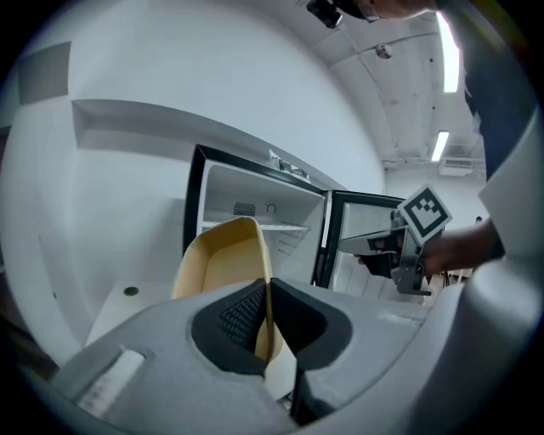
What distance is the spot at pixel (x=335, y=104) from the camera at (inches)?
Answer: About 39.5 in from the camera.
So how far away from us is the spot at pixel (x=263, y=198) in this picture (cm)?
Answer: Roughly 51.7 cm.
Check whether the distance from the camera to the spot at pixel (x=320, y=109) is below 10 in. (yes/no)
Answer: No.
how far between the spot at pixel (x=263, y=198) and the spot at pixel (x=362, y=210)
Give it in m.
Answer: Straight line: 0.364 m.
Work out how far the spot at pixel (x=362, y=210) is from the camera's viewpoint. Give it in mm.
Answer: Roughly 353 mm.
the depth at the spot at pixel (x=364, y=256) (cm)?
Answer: Around 20.3 cm.
